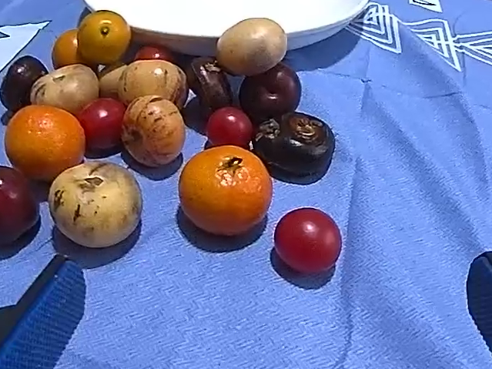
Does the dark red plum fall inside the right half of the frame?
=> no
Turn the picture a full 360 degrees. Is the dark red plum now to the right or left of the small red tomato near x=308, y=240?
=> left
